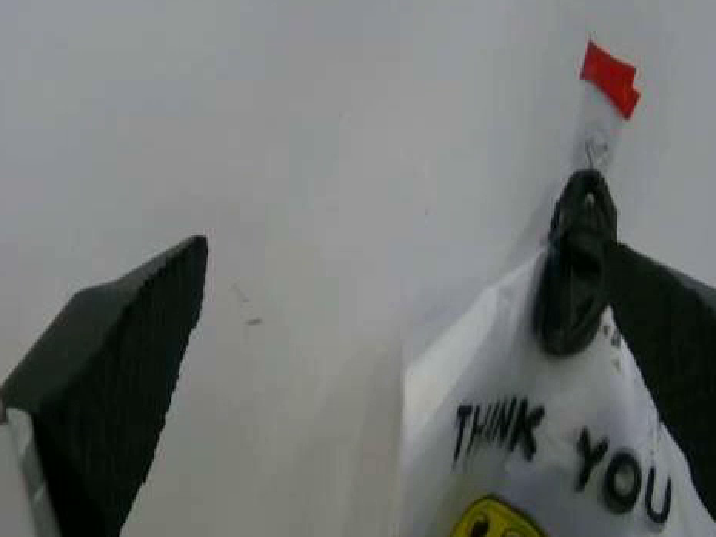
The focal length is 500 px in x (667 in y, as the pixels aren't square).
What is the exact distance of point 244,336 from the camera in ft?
1.31

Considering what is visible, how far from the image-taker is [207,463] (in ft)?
1.32

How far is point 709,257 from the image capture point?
1.582 feet

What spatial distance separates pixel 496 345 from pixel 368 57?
0.20 m

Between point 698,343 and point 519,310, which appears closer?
point 698,343

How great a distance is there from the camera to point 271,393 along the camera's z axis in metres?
0.41

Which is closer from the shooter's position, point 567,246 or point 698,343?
point 698,343

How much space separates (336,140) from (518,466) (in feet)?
0.86

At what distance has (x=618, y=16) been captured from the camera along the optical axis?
17.15 inches

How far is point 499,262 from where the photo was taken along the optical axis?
43.7 centimetres

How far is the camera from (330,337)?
0.41 meters

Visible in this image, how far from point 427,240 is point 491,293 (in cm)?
6.8

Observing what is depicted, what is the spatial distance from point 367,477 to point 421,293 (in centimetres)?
12.7

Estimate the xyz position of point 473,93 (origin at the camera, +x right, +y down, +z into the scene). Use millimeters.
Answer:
(97, -111, 416)

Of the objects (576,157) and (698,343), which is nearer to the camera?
(698,343)

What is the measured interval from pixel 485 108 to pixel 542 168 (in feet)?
0.22

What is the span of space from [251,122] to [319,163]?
0.188 feet

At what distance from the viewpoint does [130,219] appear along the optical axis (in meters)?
0.37

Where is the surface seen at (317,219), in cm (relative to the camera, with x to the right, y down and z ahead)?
(-3.2, -3.0, 40.1)

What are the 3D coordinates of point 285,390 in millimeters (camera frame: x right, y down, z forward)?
(-59, 74, 410)

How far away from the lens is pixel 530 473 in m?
0.43
